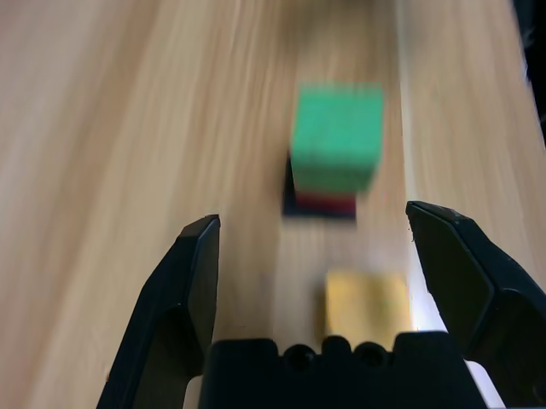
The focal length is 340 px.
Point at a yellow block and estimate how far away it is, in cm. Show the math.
Location: (367, 307)
Opposite edges: (324, 306), (410, 310)
Apparent size = sqrt((410 - 324)^2 + (310 - 306)^2) = 86 px
Actual size: about 4.1 cm
Depth = focal length * actual size / apparent size = 340 * 4.1 / 86 = 16.2 cm
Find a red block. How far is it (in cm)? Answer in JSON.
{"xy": [325, 202], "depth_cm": 22.6}
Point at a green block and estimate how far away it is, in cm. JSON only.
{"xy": [335, 136], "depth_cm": 16.0}
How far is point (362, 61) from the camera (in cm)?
27.5
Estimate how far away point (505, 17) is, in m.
0.277
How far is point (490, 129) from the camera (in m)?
0.242
